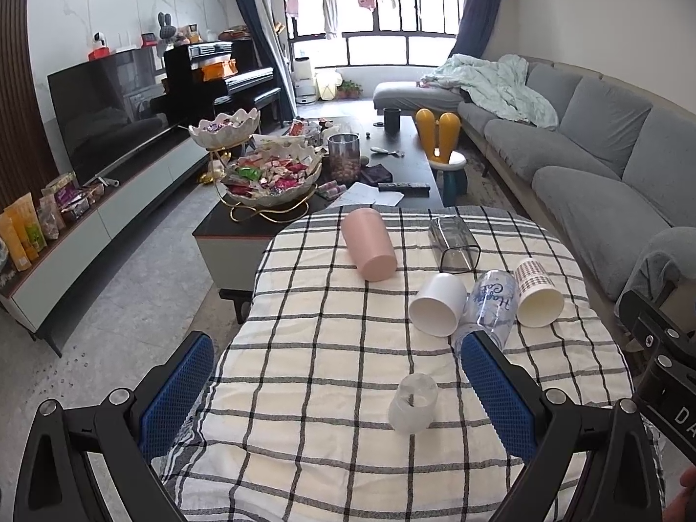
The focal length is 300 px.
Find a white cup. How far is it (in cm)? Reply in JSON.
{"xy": [437, 308], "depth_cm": 34.5}
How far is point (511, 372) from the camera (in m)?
0.075
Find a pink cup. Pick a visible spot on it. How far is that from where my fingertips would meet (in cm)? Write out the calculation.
Where the fingertips would meet: pixel (336, 327), depth: about 13.1 cm
Pink cup: pixel (363, 230), depth: about 46.3 cm
Forward = object depth - fingertip depth = 46.3 - 13.1 = 33.2 cm
Right of the fingertips: about 4.1 cm
Down from the fingertips: about -6.3 cm
Total distance = sqrt(forward^2 + right^2 + down^2) = sqrt(33.2^2 + 4.1^2 + (-6.3)^2) = 34.0 cm
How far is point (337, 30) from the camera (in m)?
3.459
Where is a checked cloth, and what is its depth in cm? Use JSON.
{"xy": [287, 455], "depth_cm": 25.9}
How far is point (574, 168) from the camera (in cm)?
102.7
